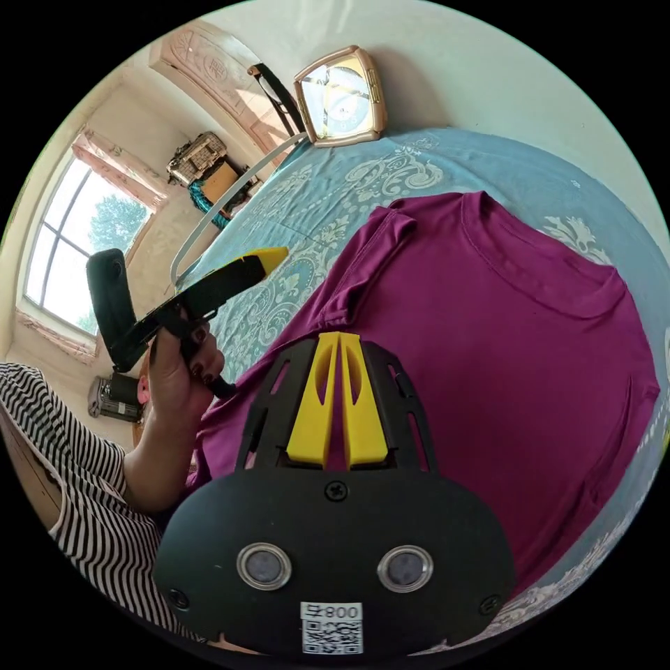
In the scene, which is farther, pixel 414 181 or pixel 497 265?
pixel 414 181

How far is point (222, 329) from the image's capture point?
0.362 metres

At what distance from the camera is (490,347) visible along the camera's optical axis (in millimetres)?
149

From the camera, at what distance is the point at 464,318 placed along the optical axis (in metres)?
0.169

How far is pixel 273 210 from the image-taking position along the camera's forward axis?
0.462m

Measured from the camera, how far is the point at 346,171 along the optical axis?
37.2cm

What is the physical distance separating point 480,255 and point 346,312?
0.565 ft

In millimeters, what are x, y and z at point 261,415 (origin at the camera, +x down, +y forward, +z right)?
(30, 71, -30)

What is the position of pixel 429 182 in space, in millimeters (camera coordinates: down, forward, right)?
(-268, 245, 158)

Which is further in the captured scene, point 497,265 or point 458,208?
point 458,208

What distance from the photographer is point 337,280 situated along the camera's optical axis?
0.256 metres

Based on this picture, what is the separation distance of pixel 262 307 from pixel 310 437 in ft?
0.979

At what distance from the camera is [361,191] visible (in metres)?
0.316

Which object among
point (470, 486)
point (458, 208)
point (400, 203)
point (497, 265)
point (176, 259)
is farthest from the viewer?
point (176, 259)

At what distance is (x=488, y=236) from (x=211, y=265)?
2.381ft

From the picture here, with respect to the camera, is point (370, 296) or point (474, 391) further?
point (370, 296)

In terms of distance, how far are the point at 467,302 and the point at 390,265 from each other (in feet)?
0.339

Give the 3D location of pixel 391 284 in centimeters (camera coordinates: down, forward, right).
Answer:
(-6.6, 22.0, 6.4)

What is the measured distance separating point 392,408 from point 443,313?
0.488 ft

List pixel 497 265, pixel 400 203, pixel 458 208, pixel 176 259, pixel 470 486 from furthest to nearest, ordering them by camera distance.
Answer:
pixel 176 259
pixel 400 203
pixel 458 208
pixel 497 265
pixel 470 486

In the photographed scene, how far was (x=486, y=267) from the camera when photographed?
0.169m

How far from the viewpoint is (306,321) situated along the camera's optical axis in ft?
0.846

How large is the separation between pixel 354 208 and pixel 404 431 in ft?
1.189
